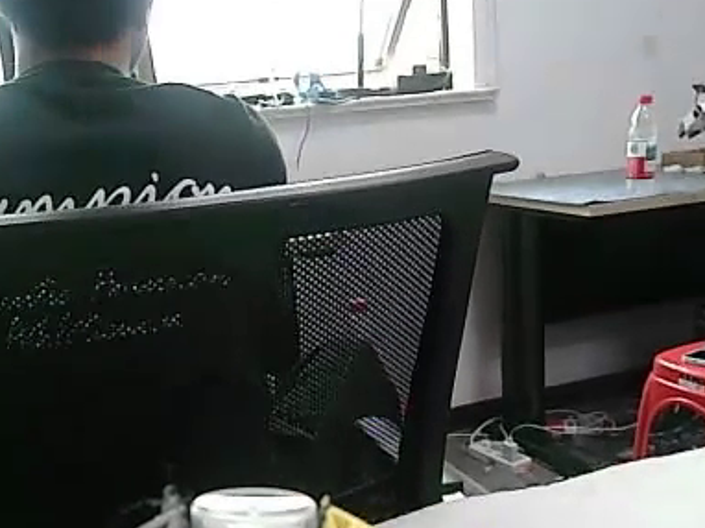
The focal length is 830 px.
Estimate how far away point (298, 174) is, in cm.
190.9
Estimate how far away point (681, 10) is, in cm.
206.1
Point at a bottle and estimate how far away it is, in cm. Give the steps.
Position in the image: (641, 139)
Edges: (643, 95), (643, 178)
Apparent size = 178 - 95 = 83 px
Physical size ~ 16.7 cm
Depth = focal length * physical size / apparent size = 830 * 16.7 / 83 = 167.0 cm
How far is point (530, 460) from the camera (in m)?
1.86
